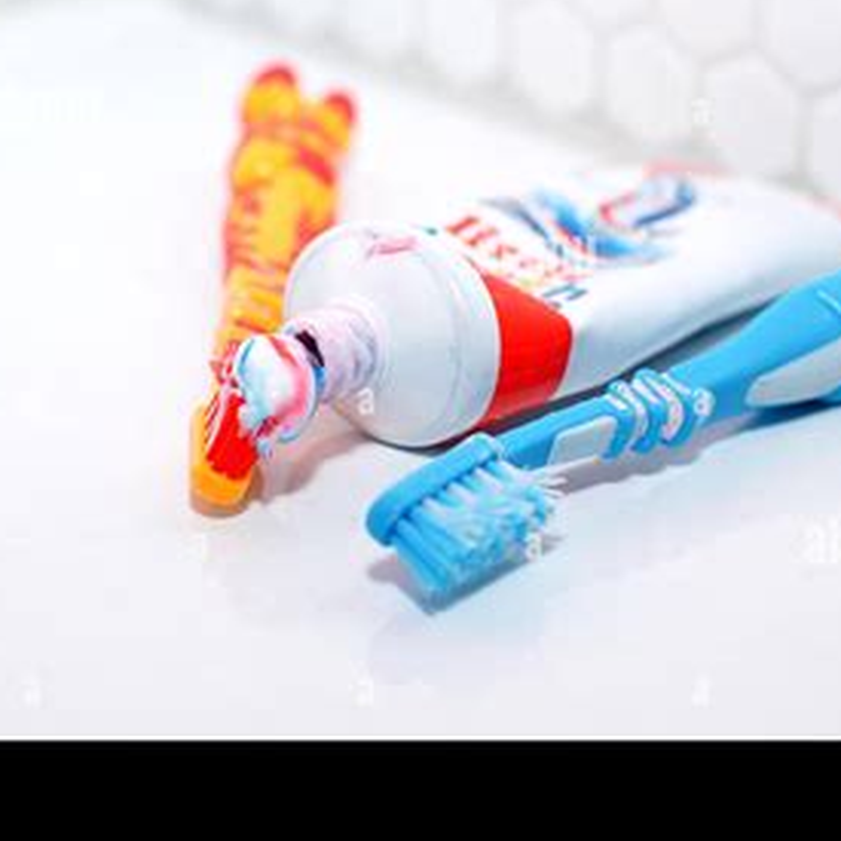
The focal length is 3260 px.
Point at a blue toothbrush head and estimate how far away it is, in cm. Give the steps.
Position in the image: (463, 515)
Edges: (377, 539), (552, 487)
Apparent size = sqrt((552 - 377)^2 + (539 - 487)^2) = 183 px
Physical size: about 3.1 cm
Depth = focal length * physical size / apparent size = 3260 * 3.1 / 183 = 55.2 cm
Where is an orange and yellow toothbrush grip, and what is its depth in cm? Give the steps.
Position in the image: (264, 252)
Edges: (206, 506), (298, 81)
Apparent size = sqrt((298 - 206)^2 + (506 - 81)^2) = 435 px
Physical size: about 8.8 cm
Depth = focal length * physical size / apparent size = 3260 * 8.8 / 435 = 65.9 cm
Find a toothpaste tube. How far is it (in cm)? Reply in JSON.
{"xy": [524, 298], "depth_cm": 59.5}
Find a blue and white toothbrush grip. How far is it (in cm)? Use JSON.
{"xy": [717, 386], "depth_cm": 60.2}
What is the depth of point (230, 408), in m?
0.578
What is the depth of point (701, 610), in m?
0.565
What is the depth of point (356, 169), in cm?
73.1
